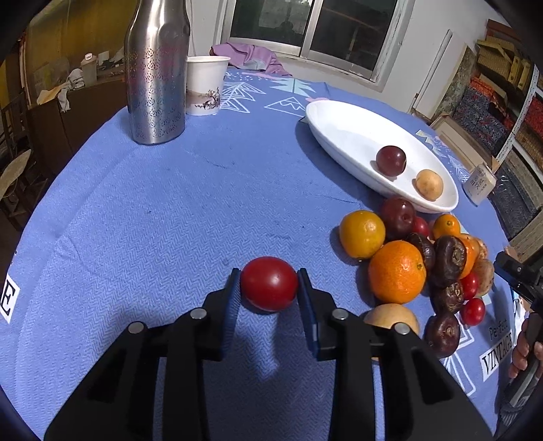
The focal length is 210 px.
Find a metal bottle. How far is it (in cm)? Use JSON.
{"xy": [157, 77], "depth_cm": 14.4}
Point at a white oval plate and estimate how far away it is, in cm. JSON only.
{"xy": [351, 133], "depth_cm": 28.6}
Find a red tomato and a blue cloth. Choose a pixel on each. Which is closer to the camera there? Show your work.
Red tomato: pixel (268, 282), depth ≈ 10.1 cm
Blue cloth: pixel (136, 230), depth ≈ 13.2 cm
Compare the depths: 10.1 < 13.2
Closer to the camera: red tomato
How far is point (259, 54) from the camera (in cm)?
77.9
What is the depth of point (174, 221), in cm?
14.4
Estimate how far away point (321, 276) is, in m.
0.140
